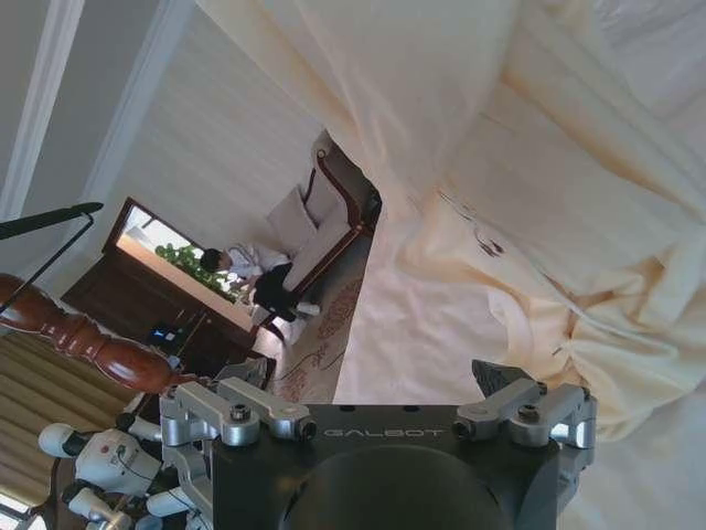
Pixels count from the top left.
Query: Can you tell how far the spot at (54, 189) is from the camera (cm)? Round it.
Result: 386
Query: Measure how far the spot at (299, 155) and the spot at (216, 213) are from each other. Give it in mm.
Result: 1146
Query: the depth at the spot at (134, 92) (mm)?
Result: 3891
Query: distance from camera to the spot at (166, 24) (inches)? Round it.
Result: 139
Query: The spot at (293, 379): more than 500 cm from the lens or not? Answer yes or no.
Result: No.
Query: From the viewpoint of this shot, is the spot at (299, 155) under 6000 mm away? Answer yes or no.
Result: Yes.
